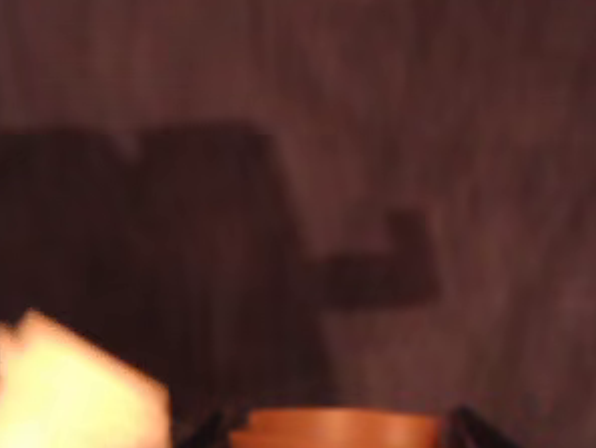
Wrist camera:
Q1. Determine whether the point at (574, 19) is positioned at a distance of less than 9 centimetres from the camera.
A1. no

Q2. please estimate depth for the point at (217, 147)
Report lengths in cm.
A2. 20.8 centimetres

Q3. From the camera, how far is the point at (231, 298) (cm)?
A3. 19.9 centimetres

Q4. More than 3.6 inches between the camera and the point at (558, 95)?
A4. yes

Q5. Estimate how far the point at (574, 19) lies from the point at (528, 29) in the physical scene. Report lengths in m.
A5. 0.013 metres

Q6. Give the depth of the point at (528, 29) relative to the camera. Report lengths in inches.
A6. 9.0 inches

